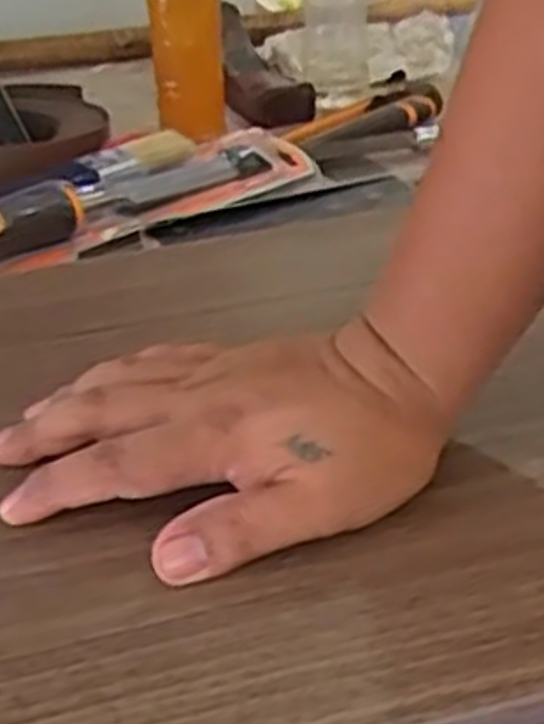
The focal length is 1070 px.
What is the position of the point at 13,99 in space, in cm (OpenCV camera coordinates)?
(-21.2, -21.6, 87.2)

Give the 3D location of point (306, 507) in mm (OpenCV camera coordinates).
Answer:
(12, 50, 368)

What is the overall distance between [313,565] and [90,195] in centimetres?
34.9

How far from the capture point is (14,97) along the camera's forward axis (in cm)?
87.2

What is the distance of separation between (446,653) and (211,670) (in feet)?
0.243

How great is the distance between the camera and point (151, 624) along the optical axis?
0.351 metres

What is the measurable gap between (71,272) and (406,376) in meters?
0.257

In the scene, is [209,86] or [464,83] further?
[209,86]

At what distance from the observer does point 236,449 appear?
1.251 feet

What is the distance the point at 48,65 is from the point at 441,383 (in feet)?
2.594

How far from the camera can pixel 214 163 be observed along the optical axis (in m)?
0.699

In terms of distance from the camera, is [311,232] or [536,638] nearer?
[536,638]

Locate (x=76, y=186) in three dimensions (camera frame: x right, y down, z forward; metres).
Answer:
(-0.119, -0.107, 0.649)

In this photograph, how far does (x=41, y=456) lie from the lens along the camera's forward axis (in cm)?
41.9

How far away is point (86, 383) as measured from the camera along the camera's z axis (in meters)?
0.421

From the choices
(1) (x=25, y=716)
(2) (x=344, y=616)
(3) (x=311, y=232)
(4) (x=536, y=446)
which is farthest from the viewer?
(3) (x=311, y=232)

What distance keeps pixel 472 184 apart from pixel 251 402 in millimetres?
108

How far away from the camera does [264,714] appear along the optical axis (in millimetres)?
320

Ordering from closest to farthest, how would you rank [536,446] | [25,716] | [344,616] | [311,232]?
[25,716] < [344,616] < [536,446] < [311,232]

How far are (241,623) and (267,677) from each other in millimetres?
24

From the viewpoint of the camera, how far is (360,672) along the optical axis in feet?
1.095

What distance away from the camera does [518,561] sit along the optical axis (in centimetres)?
37.5

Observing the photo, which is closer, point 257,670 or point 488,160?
point 257,670
